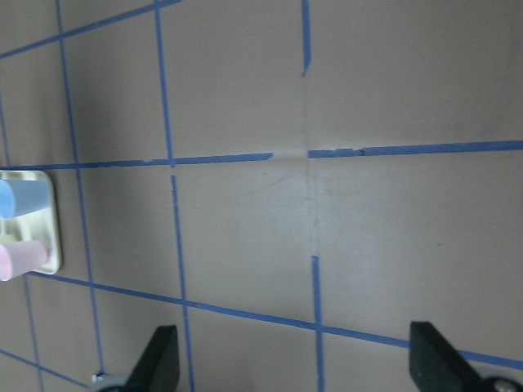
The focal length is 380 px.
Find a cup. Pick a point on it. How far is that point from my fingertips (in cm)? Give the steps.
Where the fingertips would meet: pixel (291, 332), depth ≈ 16.0 cm
Cup: pixel (22, 256), depth ≈ 76.2 cm
Ahead = object depth - fingertip depth = 76.2 - 16.0 = 60.2 cm
Right of the fingertips ≈ -49.6 cm
Down from the fingertips ≈ 6.5 cm
Distance = √(ahead² + right² + down²) = √(60.2² + (-49.6)² + 6.5²) = 78.3 cm
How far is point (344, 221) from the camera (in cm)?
48.8
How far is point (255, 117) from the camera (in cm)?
52.9
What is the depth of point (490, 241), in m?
0.411
